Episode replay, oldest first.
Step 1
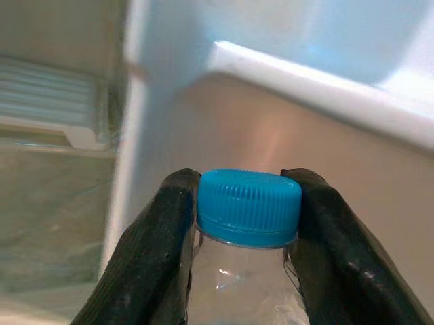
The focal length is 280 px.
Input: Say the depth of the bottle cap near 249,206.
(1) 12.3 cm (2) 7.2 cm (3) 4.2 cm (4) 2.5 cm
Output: 2
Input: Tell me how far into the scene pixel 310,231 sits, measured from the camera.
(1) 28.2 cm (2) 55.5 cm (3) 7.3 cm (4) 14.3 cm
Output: 3
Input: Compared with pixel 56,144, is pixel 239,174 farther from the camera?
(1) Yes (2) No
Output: 2
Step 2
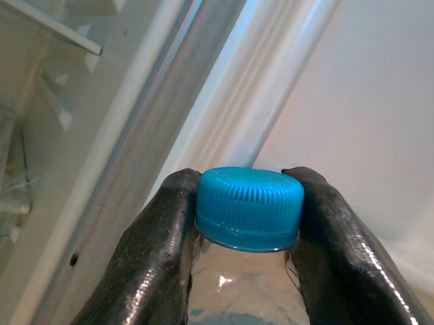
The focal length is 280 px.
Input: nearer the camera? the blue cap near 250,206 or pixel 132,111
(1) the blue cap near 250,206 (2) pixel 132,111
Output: 1
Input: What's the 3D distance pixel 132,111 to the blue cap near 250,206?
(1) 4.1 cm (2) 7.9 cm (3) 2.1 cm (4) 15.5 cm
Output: 4
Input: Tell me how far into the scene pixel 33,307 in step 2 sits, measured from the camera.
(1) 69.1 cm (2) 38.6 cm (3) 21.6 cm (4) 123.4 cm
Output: 3
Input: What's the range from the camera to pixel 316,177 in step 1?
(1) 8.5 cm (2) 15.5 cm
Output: 1
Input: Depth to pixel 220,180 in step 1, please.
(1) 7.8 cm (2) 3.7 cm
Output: 1
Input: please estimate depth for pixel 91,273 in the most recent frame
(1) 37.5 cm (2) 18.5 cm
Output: 2
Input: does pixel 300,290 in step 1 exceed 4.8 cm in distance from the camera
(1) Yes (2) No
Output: 1
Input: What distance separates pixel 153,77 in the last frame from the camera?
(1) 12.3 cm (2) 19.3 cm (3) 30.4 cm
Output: 2
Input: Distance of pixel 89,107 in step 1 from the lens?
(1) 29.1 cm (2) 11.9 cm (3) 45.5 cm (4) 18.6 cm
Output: 1
